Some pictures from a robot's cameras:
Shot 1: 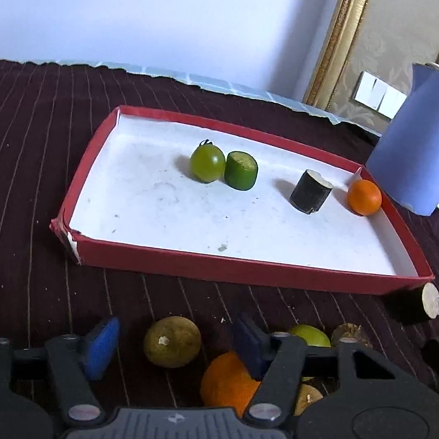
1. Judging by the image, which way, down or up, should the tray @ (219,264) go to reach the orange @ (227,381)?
down
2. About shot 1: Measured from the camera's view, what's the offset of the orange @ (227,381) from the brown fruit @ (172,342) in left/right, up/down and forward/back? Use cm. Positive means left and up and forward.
-2.6, -1.6, -1.6
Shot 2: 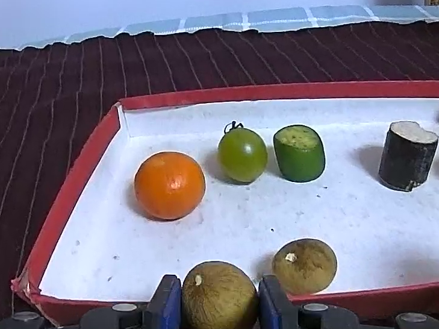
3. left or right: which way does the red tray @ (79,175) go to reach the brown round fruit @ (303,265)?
right
